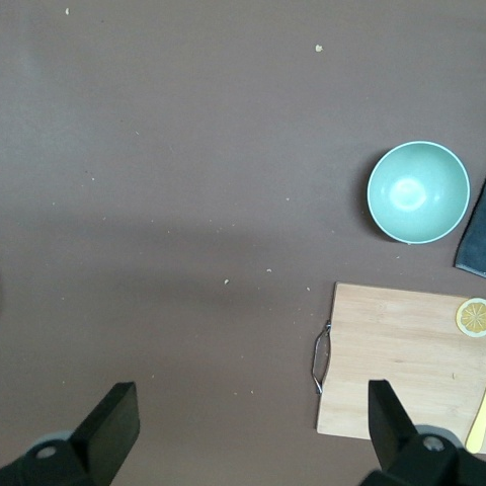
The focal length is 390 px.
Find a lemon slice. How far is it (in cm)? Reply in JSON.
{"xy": [476, 318], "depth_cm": 56.7}
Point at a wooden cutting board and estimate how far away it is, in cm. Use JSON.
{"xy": [397, 336], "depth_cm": 57.7}
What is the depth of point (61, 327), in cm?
60.7
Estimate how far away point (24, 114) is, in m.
0.571
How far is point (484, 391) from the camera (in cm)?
58.2
